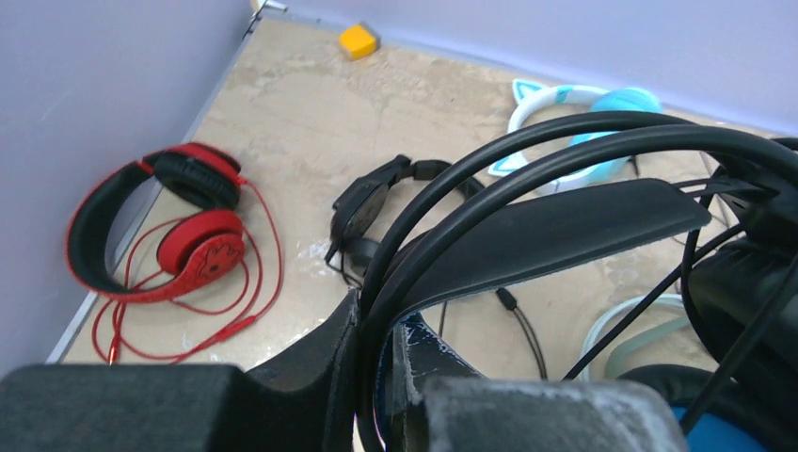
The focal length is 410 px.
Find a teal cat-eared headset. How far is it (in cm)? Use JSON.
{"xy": [535, 96], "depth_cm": 54.1}
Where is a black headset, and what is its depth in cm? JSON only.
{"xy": [741, 282], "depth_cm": 15.3}
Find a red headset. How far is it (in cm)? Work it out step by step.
Location: (200, 249)
Edge pixels: (67, 257), (238, 200)
Span in pixels = sqrt((238 - 67)^2 + (257 - 200)^2) = 180 px
Physical span: about 17.8 cm
Depth = focal length * physical span / span in pixels = 410 * 17.8 / 180 = 40.5 cm
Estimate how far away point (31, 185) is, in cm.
37.7
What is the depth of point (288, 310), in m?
0.43
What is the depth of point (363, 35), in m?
0.58
